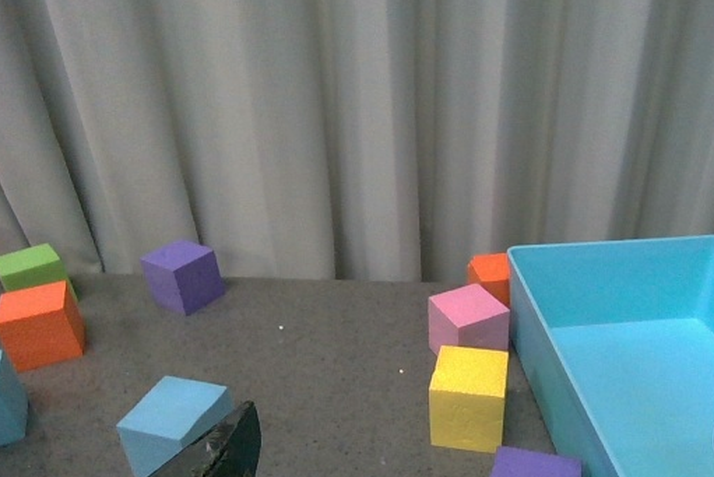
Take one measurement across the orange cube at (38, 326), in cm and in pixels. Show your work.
Physical size ≈ 8.2 cm
Edge pixels: (29, 288), (48, 363)
Size in pixels = √((48 − 29)² + (363 − 288)²) = 77 px
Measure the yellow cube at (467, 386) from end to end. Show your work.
Physical size ≈ 8.2 cm
Edge pixels: (462, 448), (471, 348)
Size in pixels = √((471 − 462)² + (448 − 348)²) = 100 px
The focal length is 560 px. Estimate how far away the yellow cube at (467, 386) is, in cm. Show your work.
Distance = focal length × physical size ÷ size in pixels = 560 × 8.2 ÷ 100 = 45.9 cm
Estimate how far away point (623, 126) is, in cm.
60.8
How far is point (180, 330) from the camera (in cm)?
61.9
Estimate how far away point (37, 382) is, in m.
0.542
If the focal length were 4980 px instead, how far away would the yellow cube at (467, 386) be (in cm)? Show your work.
Distance = focal length × physical size ÷ size in pixels = 4980 × 8.2 ÷ 100 = 408.4 cm
